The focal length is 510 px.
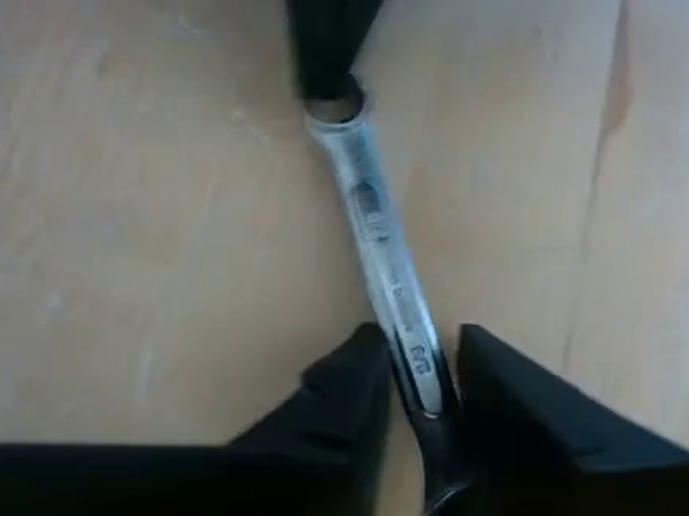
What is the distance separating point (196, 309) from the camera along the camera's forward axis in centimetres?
8.6

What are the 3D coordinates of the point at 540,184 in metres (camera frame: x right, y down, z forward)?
(0.037, -0.014, 0.096)

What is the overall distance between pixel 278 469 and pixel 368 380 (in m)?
0.042

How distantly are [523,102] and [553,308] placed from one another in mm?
40

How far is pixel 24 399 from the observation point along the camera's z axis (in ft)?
0.272

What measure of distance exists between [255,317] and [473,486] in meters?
0.046

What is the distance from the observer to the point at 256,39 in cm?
9.4

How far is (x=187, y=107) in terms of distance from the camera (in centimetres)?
9.2

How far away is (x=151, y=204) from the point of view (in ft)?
0.297

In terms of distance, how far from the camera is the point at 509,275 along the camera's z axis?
92mm

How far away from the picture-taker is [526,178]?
0.096m

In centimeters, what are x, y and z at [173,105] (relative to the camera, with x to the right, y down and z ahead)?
(-3.1, -2.8, 9.3)

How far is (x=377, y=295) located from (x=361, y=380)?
16 mm

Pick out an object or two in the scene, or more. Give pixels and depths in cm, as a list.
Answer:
- wrench (386, 279): 8.6 cm

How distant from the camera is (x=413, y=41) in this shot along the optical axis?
0.094m
